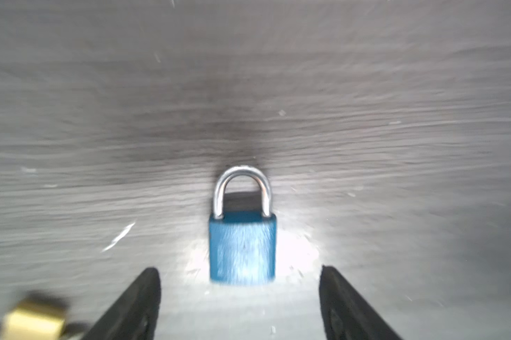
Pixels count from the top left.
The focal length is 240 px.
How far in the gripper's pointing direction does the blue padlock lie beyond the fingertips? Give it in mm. 32 millimeters.
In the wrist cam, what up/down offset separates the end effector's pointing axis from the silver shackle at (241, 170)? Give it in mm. Up: 19 millimeters.
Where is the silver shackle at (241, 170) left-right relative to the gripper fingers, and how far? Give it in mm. Right: 4 millimeters.
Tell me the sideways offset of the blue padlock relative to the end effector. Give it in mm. Right: 3 millimeters.
